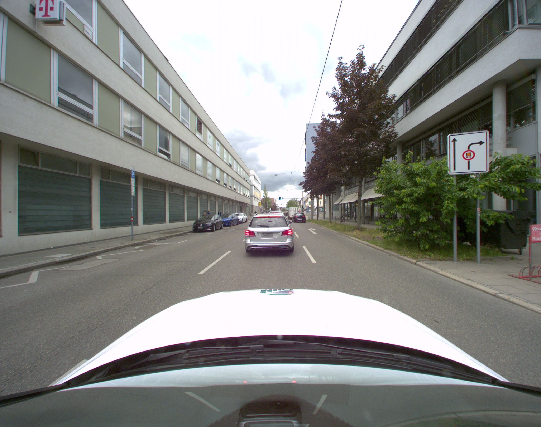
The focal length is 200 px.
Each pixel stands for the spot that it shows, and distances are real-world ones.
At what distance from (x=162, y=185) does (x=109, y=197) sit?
5657 mm

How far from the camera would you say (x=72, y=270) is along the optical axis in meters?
5.78

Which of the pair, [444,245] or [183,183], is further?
[183,183]

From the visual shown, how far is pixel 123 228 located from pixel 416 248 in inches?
612

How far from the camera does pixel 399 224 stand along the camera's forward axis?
7.44 m

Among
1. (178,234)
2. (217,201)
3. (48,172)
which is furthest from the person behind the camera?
(217,201)

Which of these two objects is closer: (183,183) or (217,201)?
(183,183)

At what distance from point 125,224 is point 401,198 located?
50.1 ft

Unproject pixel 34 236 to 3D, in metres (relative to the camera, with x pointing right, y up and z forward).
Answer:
(-9.62, -0.97, 8.13)

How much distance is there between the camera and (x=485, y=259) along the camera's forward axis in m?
6.01

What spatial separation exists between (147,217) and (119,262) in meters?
9.58

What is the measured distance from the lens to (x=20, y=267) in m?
5.81

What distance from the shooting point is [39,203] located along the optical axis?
8.29 m

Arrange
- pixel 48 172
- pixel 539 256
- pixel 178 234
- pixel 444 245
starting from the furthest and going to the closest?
pixel 178 234 > pixel 48 172 > pixel 444 245 > pixel 539 256

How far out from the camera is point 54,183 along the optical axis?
8968 mm

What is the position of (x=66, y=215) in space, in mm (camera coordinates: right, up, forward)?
(-9721, -124, 9480)

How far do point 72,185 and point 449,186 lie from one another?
49.6 feet

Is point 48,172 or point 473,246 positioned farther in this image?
point 48,172

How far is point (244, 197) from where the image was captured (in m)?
49.6

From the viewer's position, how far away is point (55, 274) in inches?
214

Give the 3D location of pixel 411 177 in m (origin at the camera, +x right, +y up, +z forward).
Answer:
(4.63, 1.15, 6.84)

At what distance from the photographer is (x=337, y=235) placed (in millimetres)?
13714

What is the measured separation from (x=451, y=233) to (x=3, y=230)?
16.3m
